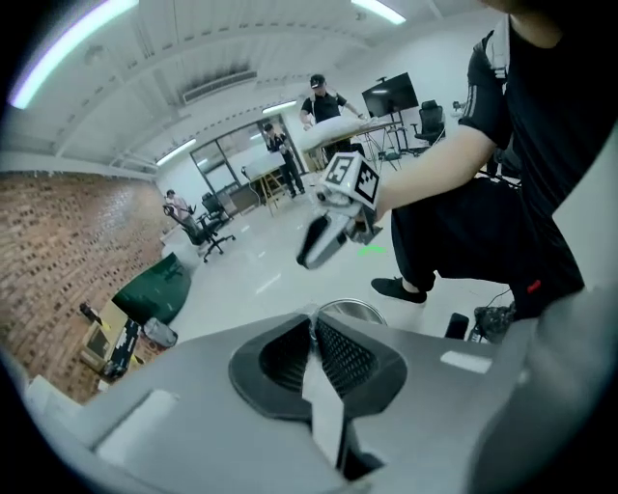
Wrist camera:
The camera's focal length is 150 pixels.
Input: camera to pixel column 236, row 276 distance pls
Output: I'd say 53.6 inches.
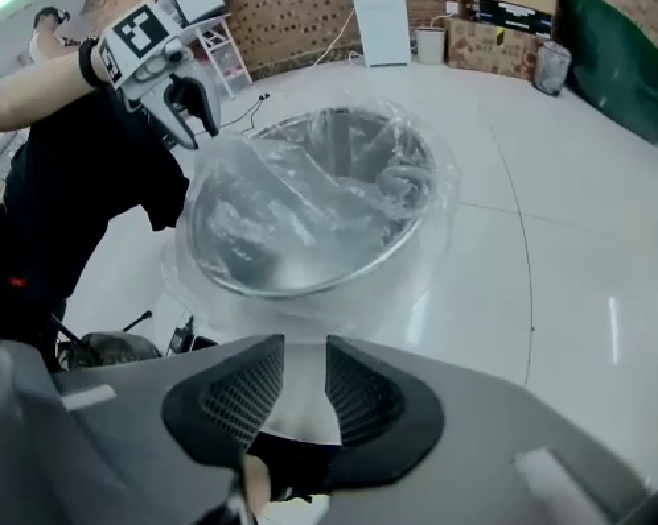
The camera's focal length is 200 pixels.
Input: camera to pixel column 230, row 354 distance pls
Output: I'd say 3.2 inches.
